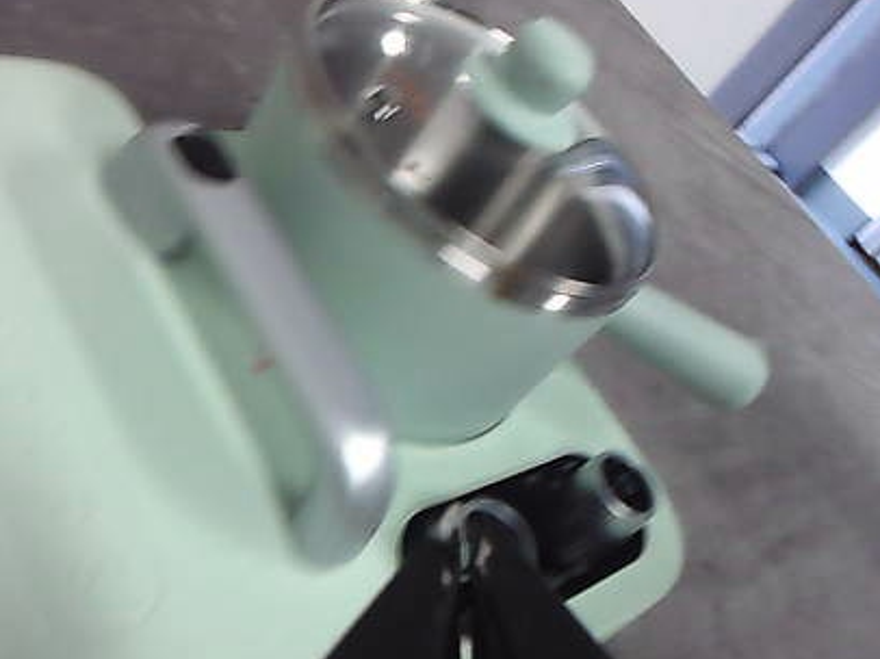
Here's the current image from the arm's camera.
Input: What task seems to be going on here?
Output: The gripper seems to be reaching for a knob on the cooker's control panel.
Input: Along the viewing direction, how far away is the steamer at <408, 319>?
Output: 324 mm
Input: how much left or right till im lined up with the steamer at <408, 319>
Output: left: 20 mm
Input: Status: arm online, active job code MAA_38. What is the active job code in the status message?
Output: The active job code is MAA_38.
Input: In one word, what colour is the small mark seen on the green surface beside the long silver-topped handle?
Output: Red
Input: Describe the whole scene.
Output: A pale green pot with a clear lid sits on a matching green base on a greyish surface. A black gripper reaches in from the bottom edge, near a dark panel with knobs on the base. The picture is somewhat blurry, and there are bluish and white shapes in the top right corner.
